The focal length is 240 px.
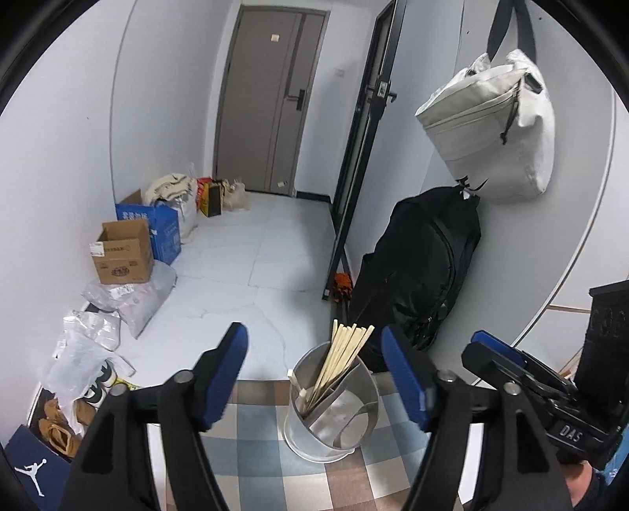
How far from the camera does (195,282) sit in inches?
44.28

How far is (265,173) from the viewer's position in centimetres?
226.2

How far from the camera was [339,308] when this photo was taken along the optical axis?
3.713 ft

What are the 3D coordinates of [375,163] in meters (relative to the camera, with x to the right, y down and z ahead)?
(0.309, -0.529, 1.114)

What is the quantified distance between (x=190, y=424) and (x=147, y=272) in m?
1.056

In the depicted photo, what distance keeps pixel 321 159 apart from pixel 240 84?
111.7cm

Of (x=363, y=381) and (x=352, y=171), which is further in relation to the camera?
(x=352, y=171)

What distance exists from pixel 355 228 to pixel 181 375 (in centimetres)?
134.6

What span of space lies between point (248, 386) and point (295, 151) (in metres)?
2.206

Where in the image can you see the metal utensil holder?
(332, 408)

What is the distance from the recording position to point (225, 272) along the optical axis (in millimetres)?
1234

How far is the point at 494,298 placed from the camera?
0.355 meters

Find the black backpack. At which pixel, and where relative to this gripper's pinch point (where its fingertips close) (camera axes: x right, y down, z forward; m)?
(420, 255), offset (0.196, -0.058, 0.283)

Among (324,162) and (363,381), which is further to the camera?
(324,162)

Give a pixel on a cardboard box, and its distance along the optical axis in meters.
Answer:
[124, 257], 0.759 meters

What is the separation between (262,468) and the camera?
0.821 feet

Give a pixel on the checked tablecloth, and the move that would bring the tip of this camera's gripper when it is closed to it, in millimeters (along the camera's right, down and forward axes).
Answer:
[251,440], offset (-92, 221, 155)

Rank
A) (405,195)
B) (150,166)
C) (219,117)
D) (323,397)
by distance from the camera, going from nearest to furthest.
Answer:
(323,397), (405,195), (150,166), (219,117)

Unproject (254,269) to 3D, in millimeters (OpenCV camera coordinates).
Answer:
(-330, 4, 1313)

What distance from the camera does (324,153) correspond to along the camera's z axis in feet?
7.022

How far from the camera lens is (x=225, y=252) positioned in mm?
1388
